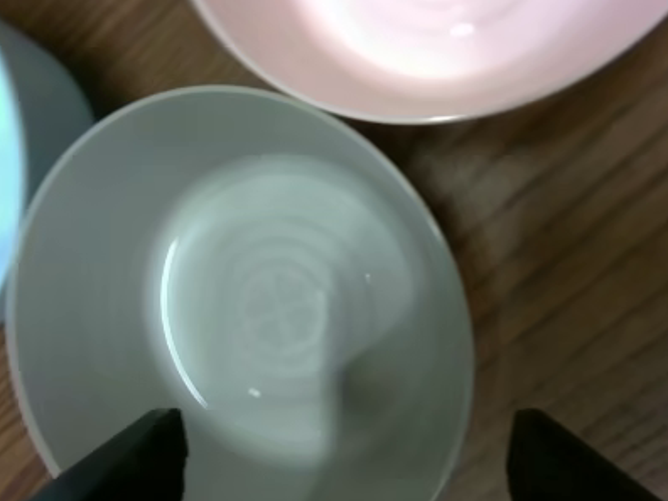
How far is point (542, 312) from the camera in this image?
0.493 feet

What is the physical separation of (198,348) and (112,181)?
0.205ft

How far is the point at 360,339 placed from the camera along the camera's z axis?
0.167 meters

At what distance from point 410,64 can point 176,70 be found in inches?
3.08

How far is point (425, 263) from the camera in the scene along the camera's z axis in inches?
6.15

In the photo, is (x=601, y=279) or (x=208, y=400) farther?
(x=208, y=400)

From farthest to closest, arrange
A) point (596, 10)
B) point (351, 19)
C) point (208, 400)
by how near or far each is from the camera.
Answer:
point (208, 400), point (351, 19), point (596, 10)

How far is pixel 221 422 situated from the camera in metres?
0.184

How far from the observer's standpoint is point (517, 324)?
153 millimetres

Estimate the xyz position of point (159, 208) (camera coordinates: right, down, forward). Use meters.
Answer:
(-0.054, -0.013, 0.170)

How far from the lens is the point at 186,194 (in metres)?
0.172

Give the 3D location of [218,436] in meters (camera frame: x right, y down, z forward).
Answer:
(-0.039, 0.062, 0.185)

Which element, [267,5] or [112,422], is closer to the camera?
[267,5]

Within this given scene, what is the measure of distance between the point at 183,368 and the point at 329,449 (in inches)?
2.21

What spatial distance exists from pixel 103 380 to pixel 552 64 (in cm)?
15.3

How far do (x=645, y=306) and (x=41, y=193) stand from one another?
0.159 metres

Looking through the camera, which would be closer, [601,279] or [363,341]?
[601,279]

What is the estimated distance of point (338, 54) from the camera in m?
0.152

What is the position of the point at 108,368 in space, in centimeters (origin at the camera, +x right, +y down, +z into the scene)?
(-7.0, 3.6, 17.0)

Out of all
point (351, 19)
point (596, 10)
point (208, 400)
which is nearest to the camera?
point (596, 10)

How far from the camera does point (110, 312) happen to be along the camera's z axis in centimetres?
17.1

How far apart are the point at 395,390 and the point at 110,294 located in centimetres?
9.2

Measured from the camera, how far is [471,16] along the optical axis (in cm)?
14.6
